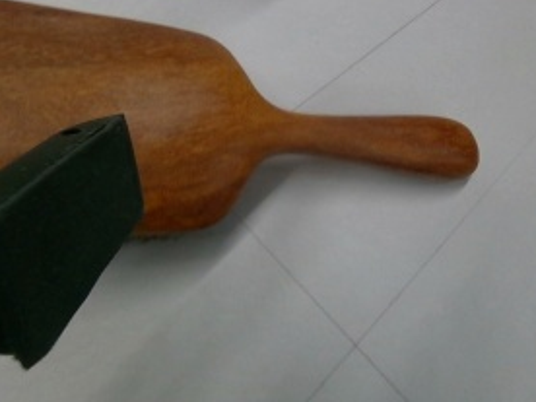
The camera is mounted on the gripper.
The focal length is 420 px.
Does the handle seen at column 418, row 144 fit in 10 mm of space side to side? no
How far away from the viewer does the handle seen at column 418, row 144 sit? around 184 mm
